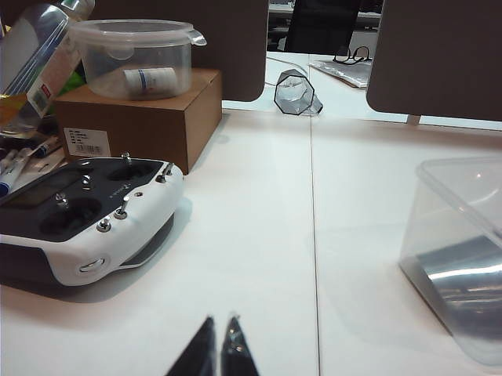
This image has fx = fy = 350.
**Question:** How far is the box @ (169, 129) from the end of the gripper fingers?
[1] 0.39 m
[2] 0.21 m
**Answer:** 1

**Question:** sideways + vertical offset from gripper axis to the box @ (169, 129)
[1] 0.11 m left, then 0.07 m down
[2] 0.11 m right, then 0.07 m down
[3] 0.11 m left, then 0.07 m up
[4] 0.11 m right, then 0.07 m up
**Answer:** 1

